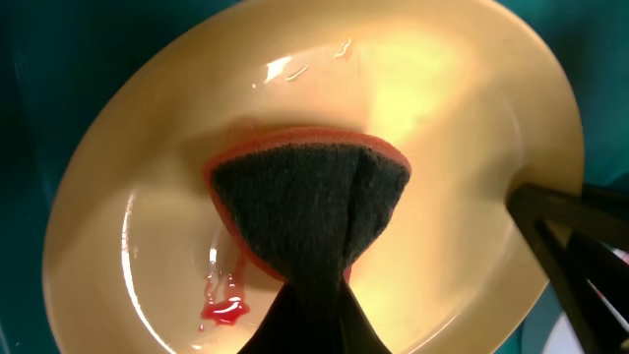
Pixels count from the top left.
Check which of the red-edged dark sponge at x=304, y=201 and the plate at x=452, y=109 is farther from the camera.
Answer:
The plate
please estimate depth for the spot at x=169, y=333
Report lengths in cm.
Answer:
11.9cm
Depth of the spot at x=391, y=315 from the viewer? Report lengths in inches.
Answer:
5.9in
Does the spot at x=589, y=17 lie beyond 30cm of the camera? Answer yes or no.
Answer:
No
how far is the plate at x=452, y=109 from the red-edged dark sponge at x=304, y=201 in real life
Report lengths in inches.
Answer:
2.8in
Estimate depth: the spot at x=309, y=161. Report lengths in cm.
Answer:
8.2cm
